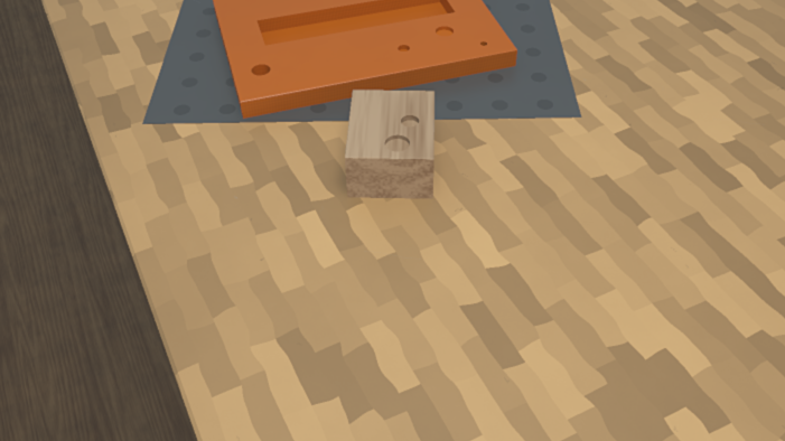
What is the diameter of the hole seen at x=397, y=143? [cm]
1.6 cm
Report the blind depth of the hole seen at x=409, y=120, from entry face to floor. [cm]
0.4 cm
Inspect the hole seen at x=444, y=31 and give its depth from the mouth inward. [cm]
0.3 cm
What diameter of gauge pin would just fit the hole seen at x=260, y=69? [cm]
1.4 cm
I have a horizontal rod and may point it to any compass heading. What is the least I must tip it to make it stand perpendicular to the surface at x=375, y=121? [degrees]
90°
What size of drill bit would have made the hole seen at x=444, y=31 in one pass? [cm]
1.4 cm
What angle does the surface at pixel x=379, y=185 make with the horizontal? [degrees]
90°
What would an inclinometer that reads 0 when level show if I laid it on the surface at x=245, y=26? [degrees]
0°
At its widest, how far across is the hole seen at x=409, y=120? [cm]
1.2 cm
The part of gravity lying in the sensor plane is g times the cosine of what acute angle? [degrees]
46°
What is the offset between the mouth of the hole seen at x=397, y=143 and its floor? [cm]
0.3 cm
